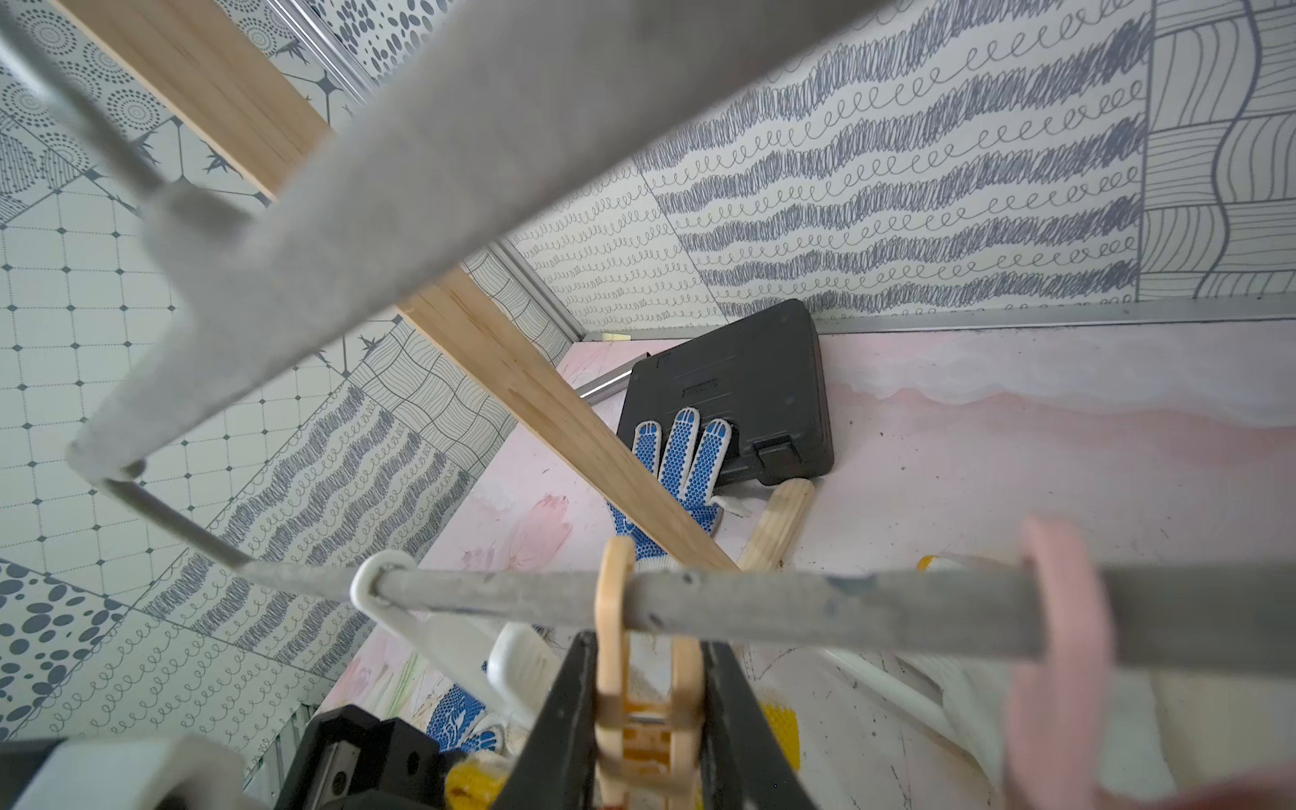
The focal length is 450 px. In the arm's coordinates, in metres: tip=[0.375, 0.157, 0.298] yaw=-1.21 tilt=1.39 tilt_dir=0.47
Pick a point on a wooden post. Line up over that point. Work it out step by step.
Wooden post: pixel (177, 43)
Spot straight below the gripper: (644, 654)
Offset right in the image ≈ -0.056 m
Offset up in the image ≈ 0.100 m
Image right, in the arm's axes = (cos(yaw), sin(yaw)) = (cos(-1.21), sin(-1.21)) = (0.353, -0.936)
Image up, in the arm's axes = (-sin(yaw), cos(yaw)) = (0.936, 0.353)
Move = offset right × image right + offset up × image up = -0.056 × (0.353, -0.936) + 0.100 × (0.936, 0.353) = (0.074, 0.088) m
Goal = tip + move = (0.375, 0.157) + (0.074, 0.088) = (0.449, 0.245) m
Distance to move = √(0.074² + 0.088²) = 0.115 m
Lined up already (within 0.02 m)? 0.115 ≥ 0.02, so no
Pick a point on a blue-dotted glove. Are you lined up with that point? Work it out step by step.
Blue-dotted glove: pixel (690, 470)
Spot straight below the gripper: (644, 654)
Offset right in the image ≈ -0.082 m (measured in the arm's xy plane; from this camera angle, the point appears right of the landing spot)
Offset up in the image ≈ 0.264 m
Image right, in the arm's axes = (cos(yaw), sin(yaw)) = (cos(-1.21), sin(-1.21)) = (0.353, -0.936)
Image up, in the arm's axes = (-sin(yaw), cos(yaw)) = (0.936, 0.353)
Move = offset right × image right + offset up × image up = -0.082 × (0.353, -0.936) + 0.264 × (0.936, 0.353) = (0.218, 0.170) m
Goal = tip + move = (0.375, 0.157) + (0.218, 0.170) = (0.593, 0.327) m
Distance to move = √(0.218² + 0.170²) = 0.276 m
Lined up (within 0.02 m)? 0.276 ≥ 0.02, so no
